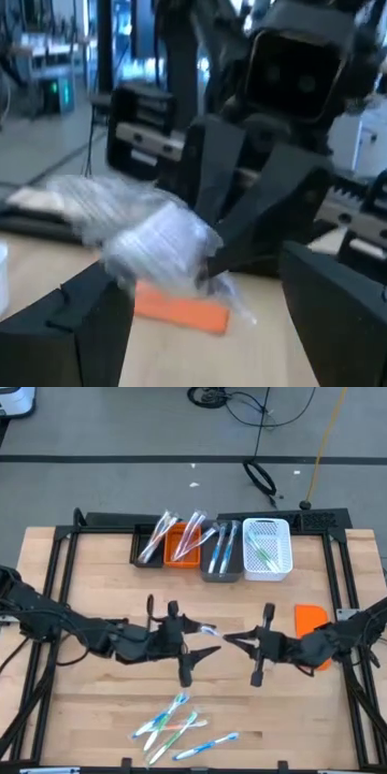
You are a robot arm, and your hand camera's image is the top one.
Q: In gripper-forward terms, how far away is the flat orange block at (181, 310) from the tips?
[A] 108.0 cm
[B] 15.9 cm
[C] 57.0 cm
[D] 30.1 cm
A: D
